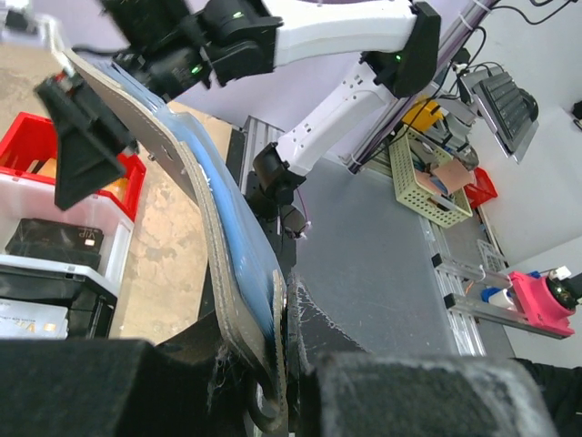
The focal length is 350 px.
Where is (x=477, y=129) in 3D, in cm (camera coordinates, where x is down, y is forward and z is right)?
(-87.0, 332.7, 172.9)

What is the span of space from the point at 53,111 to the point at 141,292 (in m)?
0.277

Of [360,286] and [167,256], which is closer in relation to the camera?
[167,256]

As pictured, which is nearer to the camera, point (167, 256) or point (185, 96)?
point (167, 256)

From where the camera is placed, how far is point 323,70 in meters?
0.792

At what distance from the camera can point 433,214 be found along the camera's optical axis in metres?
0.967

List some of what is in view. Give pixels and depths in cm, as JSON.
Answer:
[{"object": "card holder", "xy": [213, 205], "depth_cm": 9.4}]

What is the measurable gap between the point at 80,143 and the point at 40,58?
51.1cm

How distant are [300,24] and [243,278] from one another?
1.145 ft

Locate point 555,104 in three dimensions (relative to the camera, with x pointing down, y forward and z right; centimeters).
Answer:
(-84.8, 252.7, 187.8)

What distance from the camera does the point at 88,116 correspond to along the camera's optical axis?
1.063 feet

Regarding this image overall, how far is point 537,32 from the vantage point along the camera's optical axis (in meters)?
2.142

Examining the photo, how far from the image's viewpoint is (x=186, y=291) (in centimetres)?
53.8

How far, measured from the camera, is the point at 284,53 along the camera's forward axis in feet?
1.242

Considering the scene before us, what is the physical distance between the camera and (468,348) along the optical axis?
2.483 feet

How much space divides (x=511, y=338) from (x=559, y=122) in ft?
5.274

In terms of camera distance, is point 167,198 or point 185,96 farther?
point 185,96

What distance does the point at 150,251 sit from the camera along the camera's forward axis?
54.8 cm
